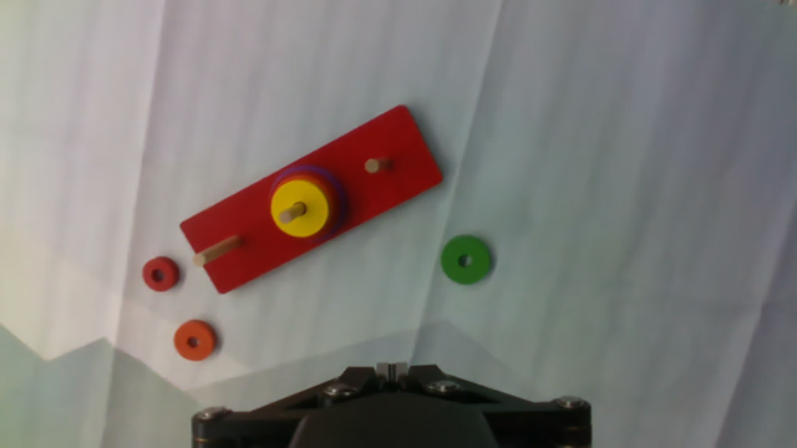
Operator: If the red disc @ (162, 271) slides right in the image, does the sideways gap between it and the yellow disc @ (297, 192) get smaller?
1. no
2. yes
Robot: 2
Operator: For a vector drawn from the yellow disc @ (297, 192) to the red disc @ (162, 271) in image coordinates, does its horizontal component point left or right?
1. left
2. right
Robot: 1
